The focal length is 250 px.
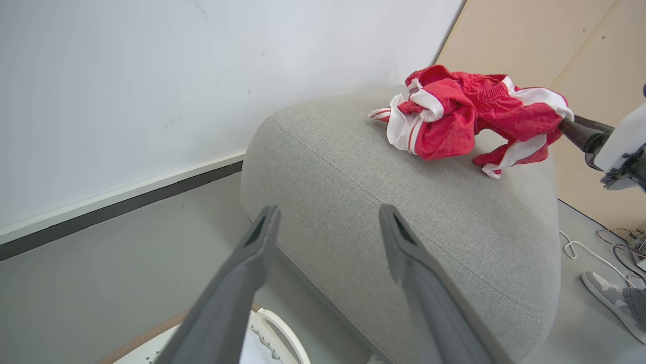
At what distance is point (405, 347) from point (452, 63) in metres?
1.144

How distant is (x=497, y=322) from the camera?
0.960 feet

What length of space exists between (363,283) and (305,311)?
0.732 feet

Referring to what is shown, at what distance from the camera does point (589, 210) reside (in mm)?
1240

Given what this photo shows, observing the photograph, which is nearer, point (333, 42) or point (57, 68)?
point (57, 68)

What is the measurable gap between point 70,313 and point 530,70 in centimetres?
149.9

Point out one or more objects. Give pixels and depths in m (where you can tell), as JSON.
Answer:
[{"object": "grey shoe", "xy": [610, 298]}, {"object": "beige panel", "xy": [555, 46], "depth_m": 0.835}, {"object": "clothing", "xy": [454, 116], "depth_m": 0.340}, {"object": "white cord", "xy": [590, 253]}]

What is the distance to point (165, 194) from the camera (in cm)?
63.4

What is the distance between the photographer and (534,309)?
29.3 centimetres

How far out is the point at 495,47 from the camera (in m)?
0.948

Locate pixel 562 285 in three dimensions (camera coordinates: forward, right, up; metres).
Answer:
(0.837, 0.850, -0.331)

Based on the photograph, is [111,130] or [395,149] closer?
[395,149]

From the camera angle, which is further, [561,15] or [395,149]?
[561,15]

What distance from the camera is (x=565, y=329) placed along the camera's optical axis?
702 mm

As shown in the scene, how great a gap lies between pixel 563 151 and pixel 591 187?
327 mm

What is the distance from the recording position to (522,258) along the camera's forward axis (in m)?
0.319

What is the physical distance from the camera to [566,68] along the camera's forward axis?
2.775 feet

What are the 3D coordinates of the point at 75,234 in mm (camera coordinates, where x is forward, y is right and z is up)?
(509, -537, -91)
